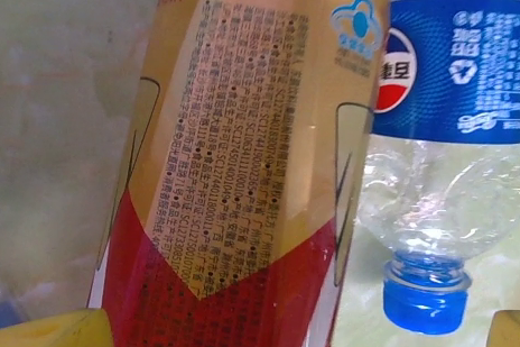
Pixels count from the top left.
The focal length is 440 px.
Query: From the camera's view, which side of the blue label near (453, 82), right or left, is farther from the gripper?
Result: right
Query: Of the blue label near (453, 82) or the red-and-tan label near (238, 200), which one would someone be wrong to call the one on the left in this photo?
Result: the blue label
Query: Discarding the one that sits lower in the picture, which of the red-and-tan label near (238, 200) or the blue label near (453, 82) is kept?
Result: the blue label
